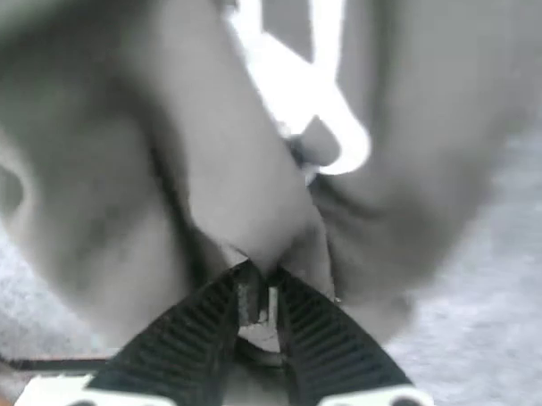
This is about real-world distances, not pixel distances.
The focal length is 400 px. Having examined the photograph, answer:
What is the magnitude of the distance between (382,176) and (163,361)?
0.076m

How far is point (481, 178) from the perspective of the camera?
0.118 metres

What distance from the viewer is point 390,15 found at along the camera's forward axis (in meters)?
0.097

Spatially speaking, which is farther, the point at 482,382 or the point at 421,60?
the point at 482,382

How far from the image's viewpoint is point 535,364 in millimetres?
162

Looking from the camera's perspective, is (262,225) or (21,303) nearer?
(262,225)

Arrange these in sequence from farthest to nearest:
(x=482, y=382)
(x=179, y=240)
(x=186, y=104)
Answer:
(x=482, y=382)
(x=179, y=240)
(x=186, y=104)

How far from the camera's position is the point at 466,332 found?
157 millimetres

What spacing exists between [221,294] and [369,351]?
0.042m

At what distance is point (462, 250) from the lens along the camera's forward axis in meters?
0.135

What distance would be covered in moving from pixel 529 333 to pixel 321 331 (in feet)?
0.342

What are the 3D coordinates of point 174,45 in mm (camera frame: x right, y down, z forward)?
(-24, -40, 104)

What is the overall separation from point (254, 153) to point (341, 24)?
0.042m

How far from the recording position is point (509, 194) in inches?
4.74

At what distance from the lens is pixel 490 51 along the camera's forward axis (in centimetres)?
9.8

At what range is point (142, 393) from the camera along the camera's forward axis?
0.079 meters

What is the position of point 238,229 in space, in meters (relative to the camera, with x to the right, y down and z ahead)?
(-0.010, 0.009, 0.129)

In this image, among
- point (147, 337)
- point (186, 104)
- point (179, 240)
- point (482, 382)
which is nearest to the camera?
point (147, 337)

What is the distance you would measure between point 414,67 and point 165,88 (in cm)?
6.6

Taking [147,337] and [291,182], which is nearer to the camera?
[147,337]

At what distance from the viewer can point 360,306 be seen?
0.145 m

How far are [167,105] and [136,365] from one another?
0.223ft

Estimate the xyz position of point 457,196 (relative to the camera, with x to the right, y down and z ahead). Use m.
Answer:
(0.058, -0.002, 0.123)
